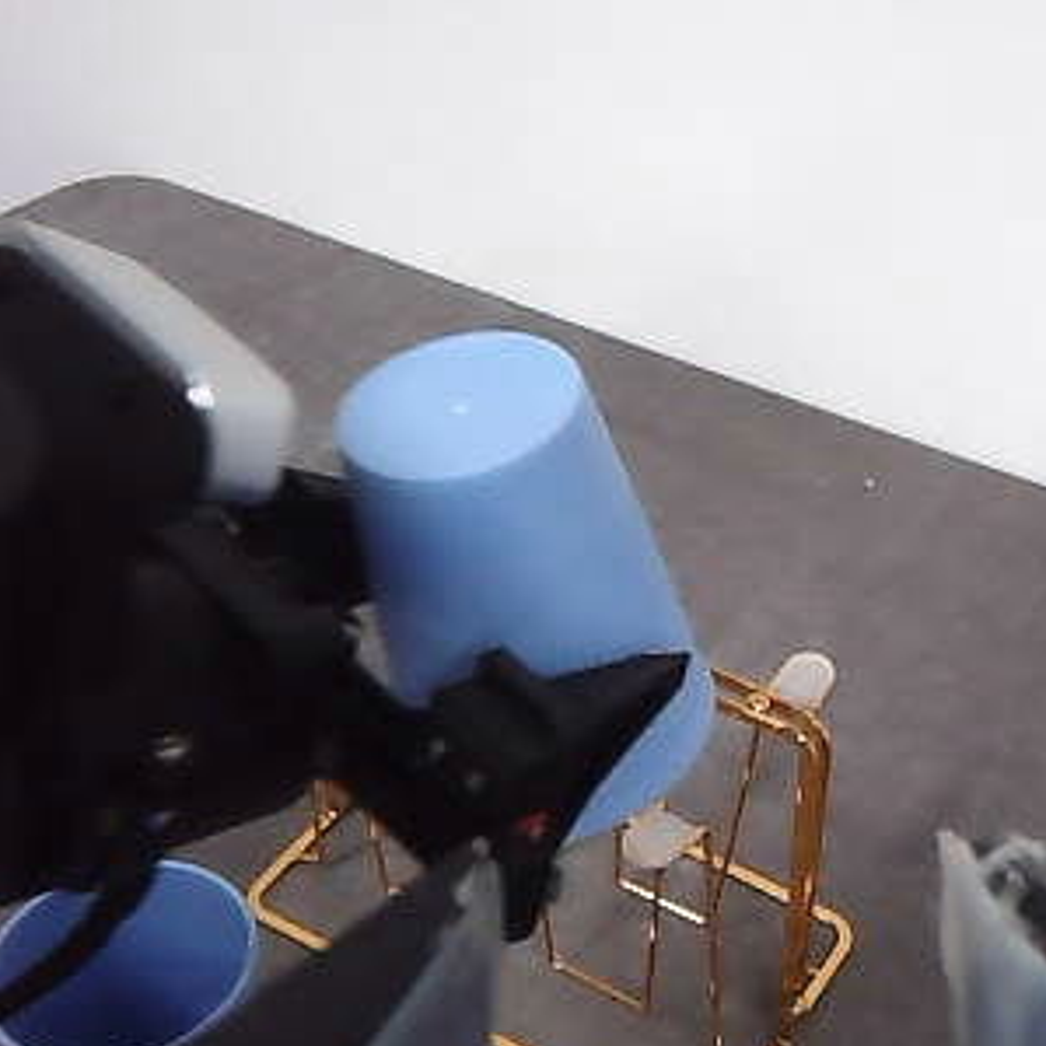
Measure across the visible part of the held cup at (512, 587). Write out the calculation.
Real size ~ 6.2 cm
Opposite edges: (387, 638), (653, 530)
Size in pixels = sqrt((653 - 387)**2 + (638 - 530)**2) = 287 px
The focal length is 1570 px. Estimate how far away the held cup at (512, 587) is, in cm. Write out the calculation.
Depth = focal length * real size / size in pixels = 1570 * 6.2 / 287 = 33.9 cm
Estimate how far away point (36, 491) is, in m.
0.25
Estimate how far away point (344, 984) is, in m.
0.10
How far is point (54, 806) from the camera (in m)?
0.28
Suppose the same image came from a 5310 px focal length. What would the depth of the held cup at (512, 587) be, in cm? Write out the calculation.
Depth = focal length * real size / size in pixels = 5310 * 6.2 / 287 = 114.7 cm
